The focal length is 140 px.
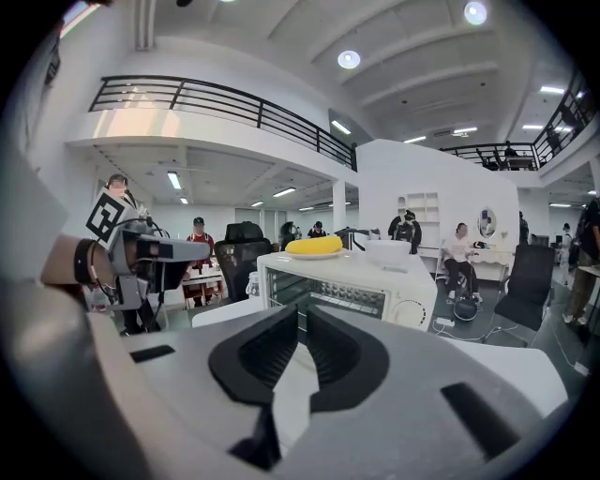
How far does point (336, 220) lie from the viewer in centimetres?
347.9

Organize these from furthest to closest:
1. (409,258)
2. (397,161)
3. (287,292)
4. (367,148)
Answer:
(367,148), (397,161), (287,292), (409,258)

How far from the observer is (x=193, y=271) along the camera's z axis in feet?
5.54

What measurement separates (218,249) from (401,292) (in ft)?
3.79

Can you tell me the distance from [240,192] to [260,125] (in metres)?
2.96

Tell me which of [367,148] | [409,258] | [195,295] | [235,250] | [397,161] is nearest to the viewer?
[409,258]

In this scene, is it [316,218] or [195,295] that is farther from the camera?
[316,218]

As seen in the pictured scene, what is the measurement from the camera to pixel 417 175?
2561 mm

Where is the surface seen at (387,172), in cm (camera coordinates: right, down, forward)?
(225.6, -163.5, 314.4)

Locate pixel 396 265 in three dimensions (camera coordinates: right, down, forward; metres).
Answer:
(0.195, 0.063, 0.253)

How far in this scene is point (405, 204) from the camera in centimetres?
280.0

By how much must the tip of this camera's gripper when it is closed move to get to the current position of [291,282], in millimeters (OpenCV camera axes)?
(-28, 119, 383)

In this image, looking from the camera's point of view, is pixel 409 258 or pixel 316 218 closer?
pixel 409 258

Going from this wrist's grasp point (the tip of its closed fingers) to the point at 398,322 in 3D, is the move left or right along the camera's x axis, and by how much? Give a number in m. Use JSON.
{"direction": "right", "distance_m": 0.168}

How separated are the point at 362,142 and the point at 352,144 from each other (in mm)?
2126

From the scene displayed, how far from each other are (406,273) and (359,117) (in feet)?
20.74

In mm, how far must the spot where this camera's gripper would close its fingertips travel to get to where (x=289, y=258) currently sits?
266

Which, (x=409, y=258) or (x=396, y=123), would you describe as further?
(x=396, y=123)

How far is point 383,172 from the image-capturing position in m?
3.23

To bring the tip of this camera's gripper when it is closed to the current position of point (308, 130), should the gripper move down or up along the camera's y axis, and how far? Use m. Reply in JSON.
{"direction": "up", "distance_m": 2.575}

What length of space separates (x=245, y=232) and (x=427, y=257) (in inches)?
145.78

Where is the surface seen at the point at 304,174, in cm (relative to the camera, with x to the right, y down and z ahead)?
(9.7, -169.2, 378.2)

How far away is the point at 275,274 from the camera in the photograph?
0.43 metres

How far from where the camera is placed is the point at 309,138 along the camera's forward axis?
9.993 ft

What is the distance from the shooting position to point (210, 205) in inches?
222.60

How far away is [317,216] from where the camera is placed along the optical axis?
692.8cm

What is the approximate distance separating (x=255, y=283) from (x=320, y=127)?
3.93 metres
